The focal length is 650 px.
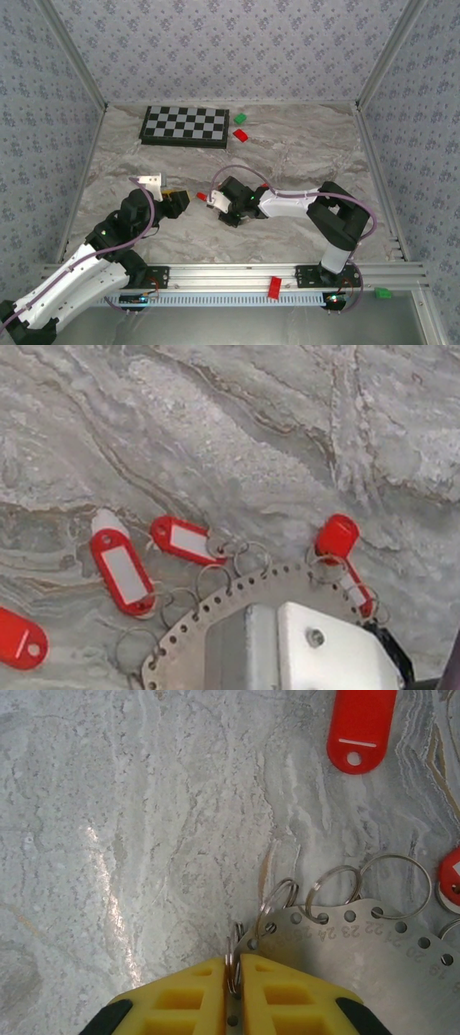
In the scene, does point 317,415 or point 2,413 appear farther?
point 317,415

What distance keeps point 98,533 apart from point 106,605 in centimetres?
3.8

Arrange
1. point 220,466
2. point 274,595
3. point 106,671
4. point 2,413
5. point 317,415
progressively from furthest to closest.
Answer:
point 317,415, point 220,466, point 274,595, point 2,413, point 106,671

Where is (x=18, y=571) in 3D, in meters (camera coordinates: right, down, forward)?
(-0.101, 0.026, 0.301)

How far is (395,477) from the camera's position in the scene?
51.0 cm

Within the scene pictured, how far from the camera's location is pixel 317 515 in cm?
44.0

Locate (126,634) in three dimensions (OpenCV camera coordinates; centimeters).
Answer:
(-5.2, 5.8, 31.8)

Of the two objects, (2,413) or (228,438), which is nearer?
(2,413)

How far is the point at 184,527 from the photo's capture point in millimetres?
366

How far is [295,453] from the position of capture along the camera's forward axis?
0.458m

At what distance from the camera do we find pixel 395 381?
0.580m

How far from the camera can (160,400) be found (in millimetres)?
407

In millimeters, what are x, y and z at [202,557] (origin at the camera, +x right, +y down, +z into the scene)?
(-16, 22, 365)

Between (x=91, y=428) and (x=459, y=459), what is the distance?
0.350m

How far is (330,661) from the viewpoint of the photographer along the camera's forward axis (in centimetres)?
20.2

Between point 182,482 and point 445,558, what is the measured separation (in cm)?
22.5

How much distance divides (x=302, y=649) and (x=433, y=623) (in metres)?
0.284

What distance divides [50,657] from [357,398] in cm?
34.4

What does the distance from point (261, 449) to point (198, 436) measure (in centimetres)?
5.0

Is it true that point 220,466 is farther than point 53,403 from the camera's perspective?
Yes

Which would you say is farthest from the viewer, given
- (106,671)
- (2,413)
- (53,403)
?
(53,403)

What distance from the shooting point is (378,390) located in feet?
1.836

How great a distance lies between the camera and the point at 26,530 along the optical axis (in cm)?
31.3
